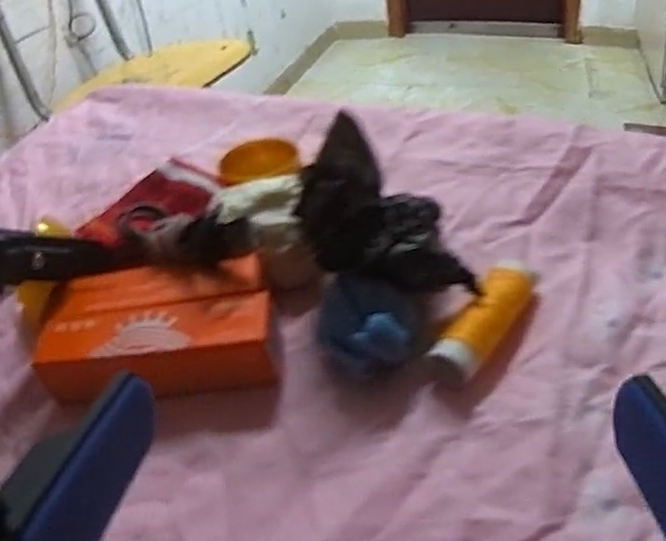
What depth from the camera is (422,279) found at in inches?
7.45

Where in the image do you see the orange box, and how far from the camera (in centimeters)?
(159, 335), 18.8 centimeters

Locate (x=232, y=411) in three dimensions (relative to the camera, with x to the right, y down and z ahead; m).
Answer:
(-0.034, 0.048, 0.188)

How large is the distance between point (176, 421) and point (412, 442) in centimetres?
8.0

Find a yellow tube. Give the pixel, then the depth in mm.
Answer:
[489,321], 186 mm

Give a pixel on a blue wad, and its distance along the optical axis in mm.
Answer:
(368, 330), 177 mm

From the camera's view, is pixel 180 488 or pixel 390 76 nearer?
pixel 180 488

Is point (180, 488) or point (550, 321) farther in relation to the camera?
point (550, 321)

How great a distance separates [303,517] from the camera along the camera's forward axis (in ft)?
0.509

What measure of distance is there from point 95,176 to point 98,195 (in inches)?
1.02

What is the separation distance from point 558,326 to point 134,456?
5.90 inches

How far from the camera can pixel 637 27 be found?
2.080m

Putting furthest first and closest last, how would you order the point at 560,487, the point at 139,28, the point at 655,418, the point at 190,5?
1. the point at 190,5
2. the point at 139,28
3. the point at 560,487
4. the point at 655,418

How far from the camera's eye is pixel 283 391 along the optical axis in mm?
192

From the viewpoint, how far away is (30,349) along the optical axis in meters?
0.222

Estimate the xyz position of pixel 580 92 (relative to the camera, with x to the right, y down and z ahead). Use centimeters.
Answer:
(90.4, -64.8, 188.8)

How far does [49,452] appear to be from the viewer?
81 mm

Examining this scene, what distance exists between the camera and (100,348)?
0.187 metres

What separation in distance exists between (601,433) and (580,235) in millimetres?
97

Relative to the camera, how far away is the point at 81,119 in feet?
1.326
